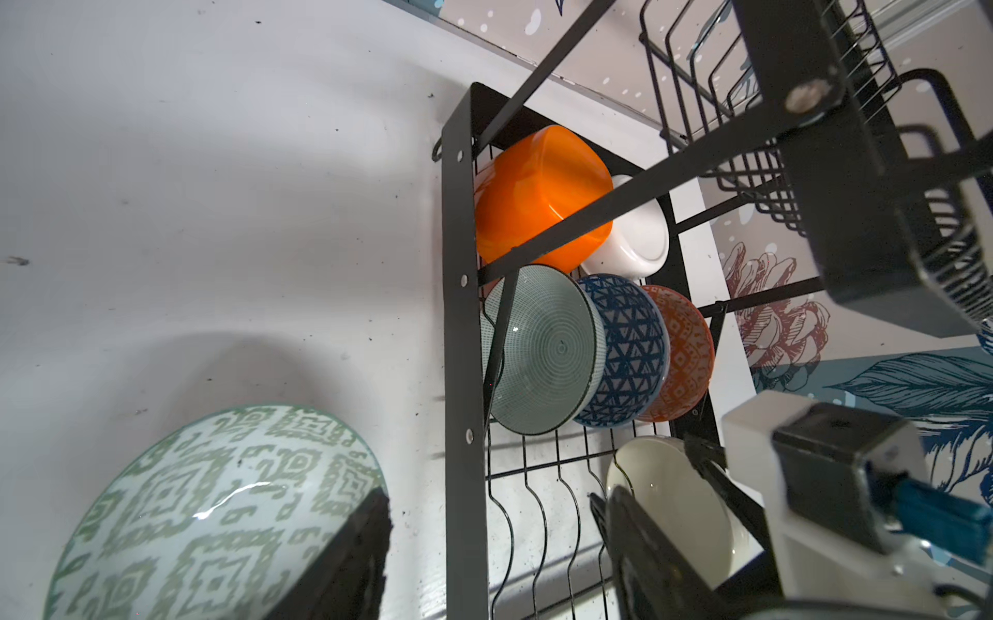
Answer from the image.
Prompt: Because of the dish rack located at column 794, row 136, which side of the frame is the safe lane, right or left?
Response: Left.

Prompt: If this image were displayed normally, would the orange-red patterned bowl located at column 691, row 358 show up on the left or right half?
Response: Right.

